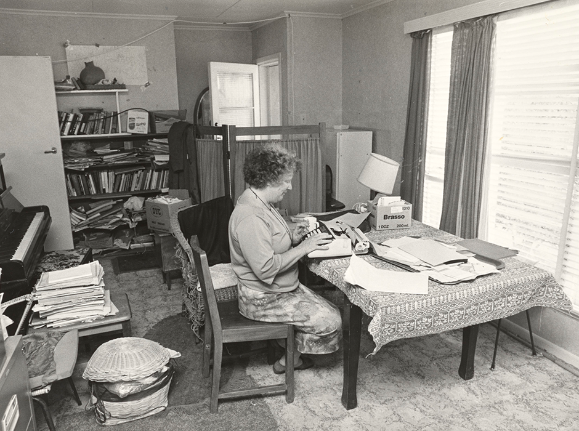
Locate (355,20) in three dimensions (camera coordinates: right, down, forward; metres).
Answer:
(0.63, -1.89, 4.74)

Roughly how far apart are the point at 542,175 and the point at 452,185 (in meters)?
0.65

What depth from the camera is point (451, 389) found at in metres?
2.55

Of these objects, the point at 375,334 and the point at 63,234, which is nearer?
the point at 375,334

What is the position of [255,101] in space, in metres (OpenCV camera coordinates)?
(-0.39, -1.30, 5.57)

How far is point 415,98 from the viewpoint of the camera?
3.83 meters

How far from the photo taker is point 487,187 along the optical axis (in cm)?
328

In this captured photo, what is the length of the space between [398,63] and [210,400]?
3.07m

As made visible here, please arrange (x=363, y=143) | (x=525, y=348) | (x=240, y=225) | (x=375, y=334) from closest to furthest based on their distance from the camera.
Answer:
1. (x=375, y=334)
2. (x=240, y=225)
3. (x=525, y=348)
4. (x=363, y=143)

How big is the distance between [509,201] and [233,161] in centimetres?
194

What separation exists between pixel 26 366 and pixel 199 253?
30.7 inches

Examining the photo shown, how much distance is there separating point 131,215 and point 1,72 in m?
1.66

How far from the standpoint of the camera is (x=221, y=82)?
5316 millimetres

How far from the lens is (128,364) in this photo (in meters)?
2.29

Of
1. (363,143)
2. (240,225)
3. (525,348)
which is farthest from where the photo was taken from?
(363,143)

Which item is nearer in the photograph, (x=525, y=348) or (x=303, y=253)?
(x=303, y=253)

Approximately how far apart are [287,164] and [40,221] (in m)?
2.11

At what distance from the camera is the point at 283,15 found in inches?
193

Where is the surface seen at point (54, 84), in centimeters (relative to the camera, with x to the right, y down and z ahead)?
(-212, -118, 443)

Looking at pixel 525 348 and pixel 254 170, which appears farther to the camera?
pixel 525 348

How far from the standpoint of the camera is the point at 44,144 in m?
4.42

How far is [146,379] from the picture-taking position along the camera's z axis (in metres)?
2.30

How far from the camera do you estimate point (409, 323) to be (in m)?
2.01
